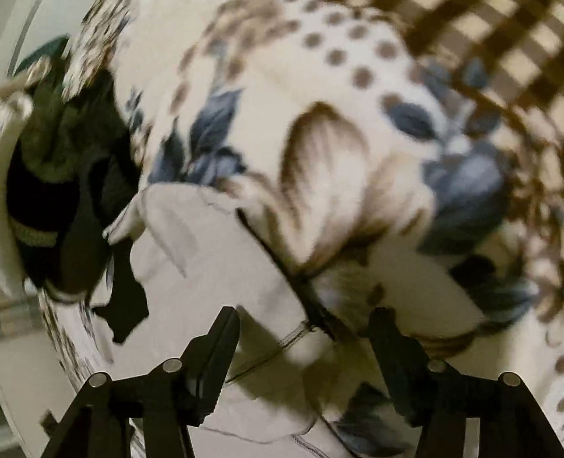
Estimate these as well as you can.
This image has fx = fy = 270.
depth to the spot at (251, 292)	14cm
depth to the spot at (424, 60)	10cm
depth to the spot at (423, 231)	11cm
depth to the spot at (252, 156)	15cm
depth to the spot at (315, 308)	14cm
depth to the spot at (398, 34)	10cm
